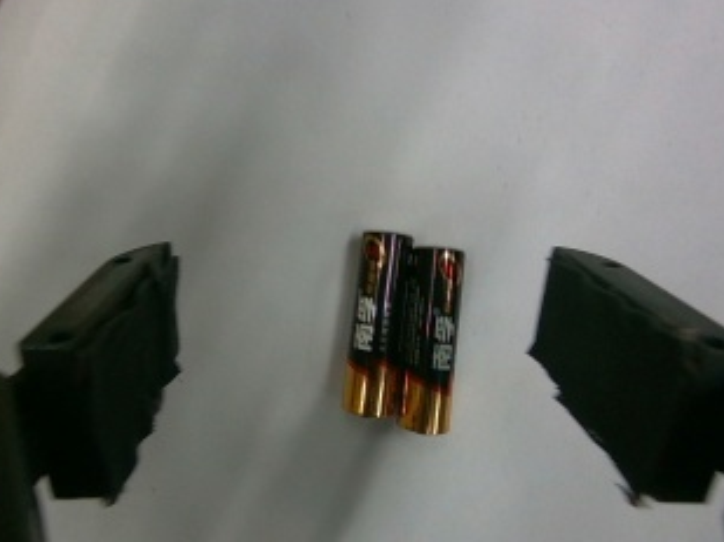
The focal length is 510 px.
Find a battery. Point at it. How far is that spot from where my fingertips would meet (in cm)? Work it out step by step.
Where the fingertips would meet: pixel (354, 294), depth: about 11.4 cm
Battery: pixel (371, 388), depth: about 13.3 cm
Ahead = object depth - fingertip depth = 13.3 - 11.4 = 1.9 cm
Right of the fingertips: about 0.6 cm
Down from the fingertips: about 2.6 cm
Distance = sqrt(ahead^2 + right^2 + down^2) = sqrt(1.9^2 + 0.6^2 + 2.6^2) = 3.3 cm
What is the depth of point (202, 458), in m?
0.148
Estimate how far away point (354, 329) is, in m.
0.135
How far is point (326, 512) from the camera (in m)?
0.145
